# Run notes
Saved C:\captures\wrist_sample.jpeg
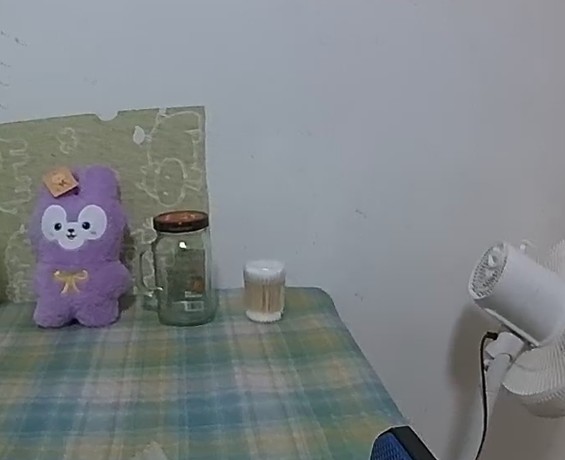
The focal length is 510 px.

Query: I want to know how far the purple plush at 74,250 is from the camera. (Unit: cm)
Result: 62.9
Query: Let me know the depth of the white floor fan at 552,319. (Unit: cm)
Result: 67.8
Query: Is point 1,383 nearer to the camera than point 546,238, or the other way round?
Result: point 1,383
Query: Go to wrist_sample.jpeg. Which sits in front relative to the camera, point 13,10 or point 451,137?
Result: point 13,10
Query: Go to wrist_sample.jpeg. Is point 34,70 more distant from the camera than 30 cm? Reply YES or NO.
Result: YES
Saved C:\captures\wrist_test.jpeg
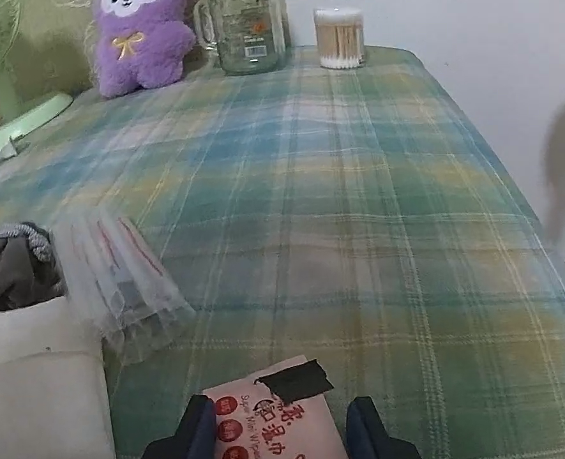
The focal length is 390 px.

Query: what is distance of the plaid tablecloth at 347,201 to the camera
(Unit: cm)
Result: 21.4
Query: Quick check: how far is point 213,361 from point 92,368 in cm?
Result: 4.8
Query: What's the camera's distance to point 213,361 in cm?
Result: 14.2
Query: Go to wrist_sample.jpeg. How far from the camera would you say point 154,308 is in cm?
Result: 71.9
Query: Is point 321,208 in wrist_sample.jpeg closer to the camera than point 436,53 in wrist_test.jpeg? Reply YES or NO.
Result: NO
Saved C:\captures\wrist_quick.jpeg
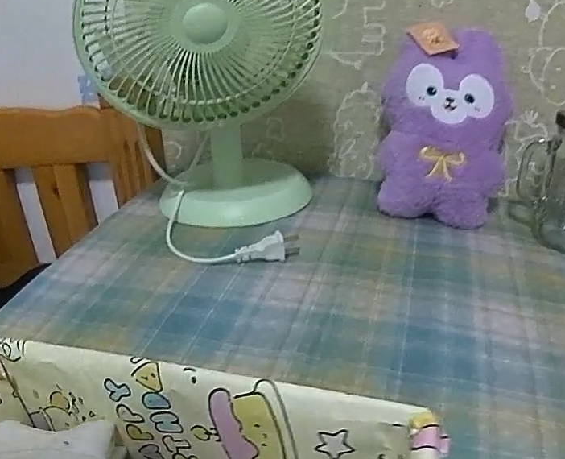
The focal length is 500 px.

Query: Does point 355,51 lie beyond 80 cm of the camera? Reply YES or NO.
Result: NO
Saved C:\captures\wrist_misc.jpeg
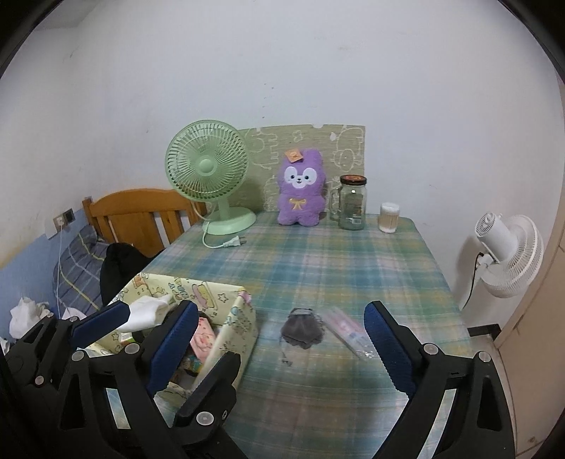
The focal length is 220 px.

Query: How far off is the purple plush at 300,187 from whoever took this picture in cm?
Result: 57.7
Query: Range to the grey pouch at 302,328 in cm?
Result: 27.7
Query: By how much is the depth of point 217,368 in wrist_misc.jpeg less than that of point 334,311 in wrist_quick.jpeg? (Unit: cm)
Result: 28.1
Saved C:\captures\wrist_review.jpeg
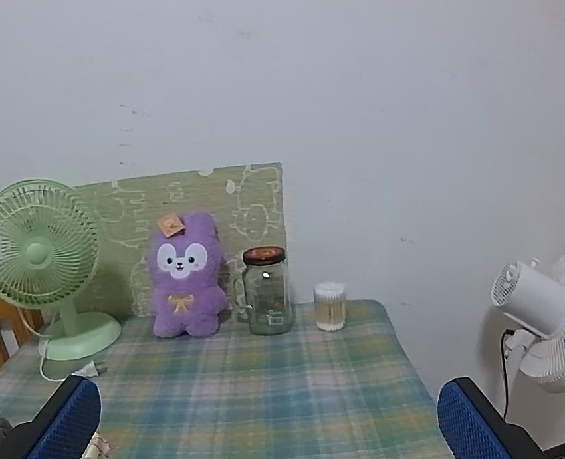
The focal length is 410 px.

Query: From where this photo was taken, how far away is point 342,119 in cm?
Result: 73.7
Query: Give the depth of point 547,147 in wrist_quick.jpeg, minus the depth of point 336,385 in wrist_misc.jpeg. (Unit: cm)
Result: 23.6
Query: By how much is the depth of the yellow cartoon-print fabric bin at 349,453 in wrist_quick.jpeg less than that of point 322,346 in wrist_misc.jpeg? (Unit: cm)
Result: 12.5
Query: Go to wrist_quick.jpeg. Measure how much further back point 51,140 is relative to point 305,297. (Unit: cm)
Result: 30.4
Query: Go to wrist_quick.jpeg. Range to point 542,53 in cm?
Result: 49.9
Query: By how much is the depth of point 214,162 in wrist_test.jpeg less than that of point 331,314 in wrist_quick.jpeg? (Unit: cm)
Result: 9.7
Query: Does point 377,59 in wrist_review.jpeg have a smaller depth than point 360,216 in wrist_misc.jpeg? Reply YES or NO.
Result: NO
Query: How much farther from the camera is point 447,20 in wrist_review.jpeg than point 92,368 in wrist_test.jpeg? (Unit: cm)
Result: 56.7
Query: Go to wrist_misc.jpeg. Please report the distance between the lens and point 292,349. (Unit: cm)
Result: 28.4
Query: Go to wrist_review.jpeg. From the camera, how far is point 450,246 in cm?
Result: 79.9
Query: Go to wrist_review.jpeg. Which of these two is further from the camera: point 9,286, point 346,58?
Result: point 346,58
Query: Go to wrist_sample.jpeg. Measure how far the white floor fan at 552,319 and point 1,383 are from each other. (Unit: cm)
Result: 74.4
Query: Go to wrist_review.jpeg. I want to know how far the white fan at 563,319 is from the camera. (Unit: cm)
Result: 61.5
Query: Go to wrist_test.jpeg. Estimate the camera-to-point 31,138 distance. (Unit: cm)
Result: 44.0
